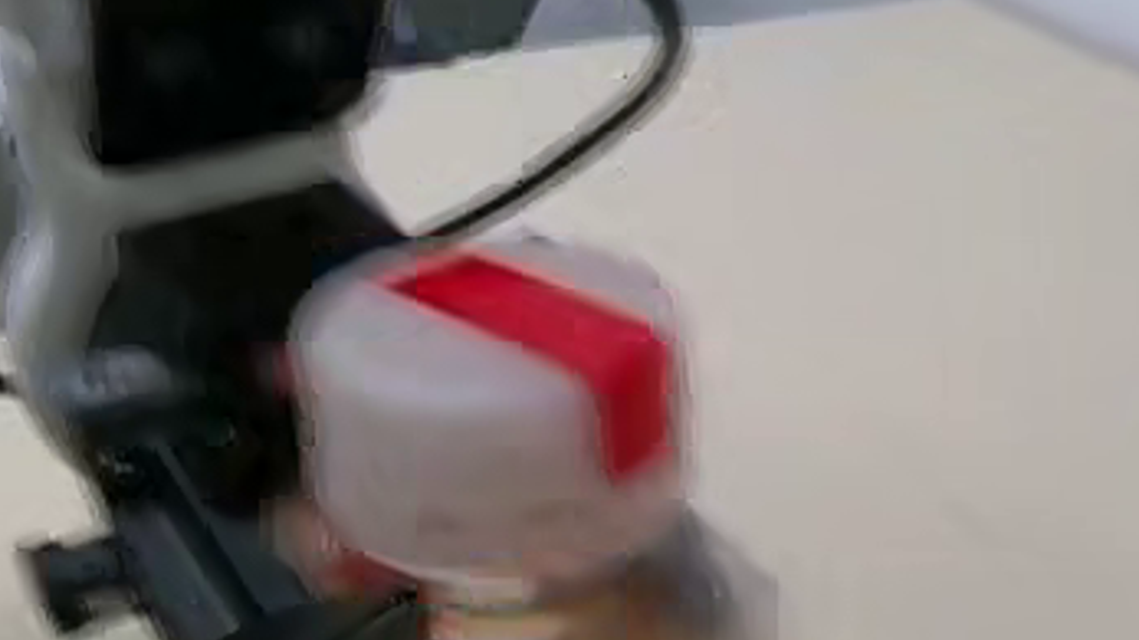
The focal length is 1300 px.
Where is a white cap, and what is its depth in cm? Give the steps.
Location: (487, 385)
Opposite edges: (307, 432), (679, 391)
Span in the image = sqrt((679 - 307)^2 + (432 - 391)^2) = 374 px
Actual span ≈ 3.8 cm
Depth = focal length * actual span / span in the image = 1300 * 3.8 / 374 = 13.2 cm
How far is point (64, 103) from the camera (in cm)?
16.8
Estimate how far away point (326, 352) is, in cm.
13.1
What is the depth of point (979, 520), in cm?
42.2
